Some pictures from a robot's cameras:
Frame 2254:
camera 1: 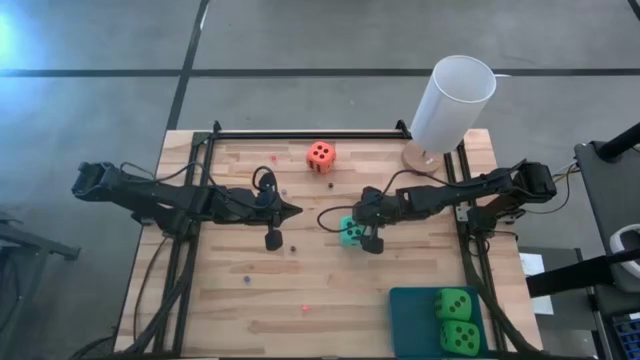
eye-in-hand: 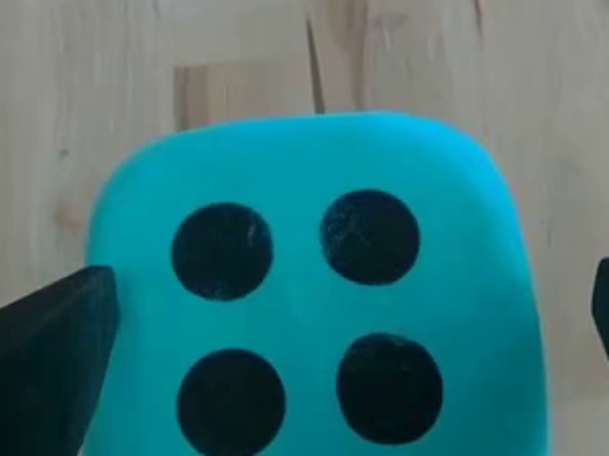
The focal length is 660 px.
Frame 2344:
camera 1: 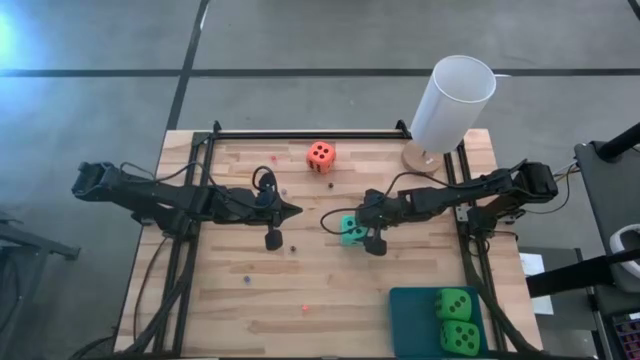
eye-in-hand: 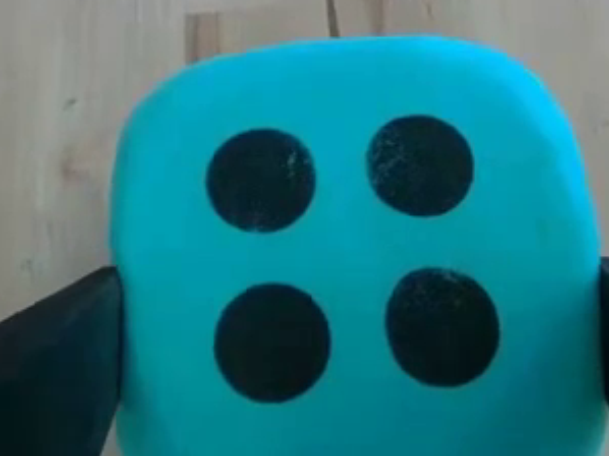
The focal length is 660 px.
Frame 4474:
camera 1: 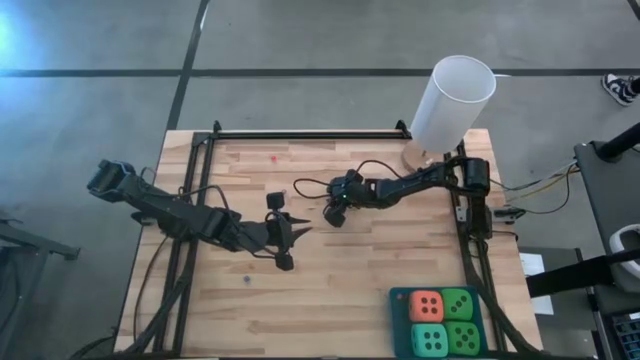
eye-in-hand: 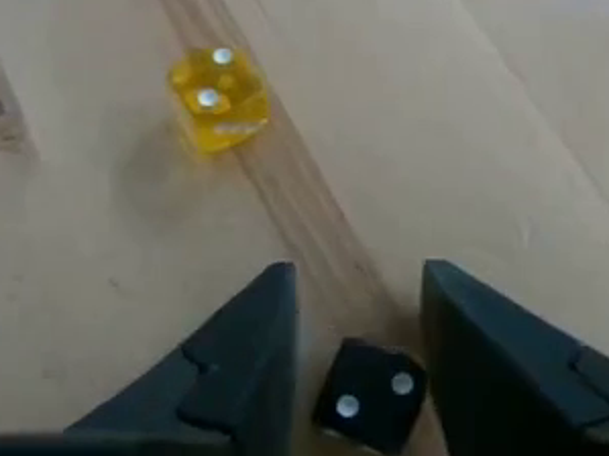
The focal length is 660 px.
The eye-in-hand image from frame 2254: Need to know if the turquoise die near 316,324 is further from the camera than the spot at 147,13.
no
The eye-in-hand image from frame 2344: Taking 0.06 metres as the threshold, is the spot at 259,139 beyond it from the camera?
yes
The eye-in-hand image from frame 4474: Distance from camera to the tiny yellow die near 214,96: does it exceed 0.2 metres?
no
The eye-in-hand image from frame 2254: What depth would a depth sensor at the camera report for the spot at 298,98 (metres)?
0.207 metres
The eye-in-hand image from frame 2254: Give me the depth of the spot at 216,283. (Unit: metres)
0.113 metres
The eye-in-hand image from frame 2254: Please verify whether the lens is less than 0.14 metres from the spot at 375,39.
no
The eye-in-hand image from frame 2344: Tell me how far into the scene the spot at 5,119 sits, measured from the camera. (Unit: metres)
0.194 metres
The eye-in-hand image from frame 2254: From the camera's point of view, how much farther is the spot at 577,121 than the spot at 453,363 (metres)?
0.095 metres
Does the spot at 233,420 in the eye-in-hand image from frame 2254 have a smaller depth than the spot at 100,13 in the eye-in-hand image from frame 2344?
yes
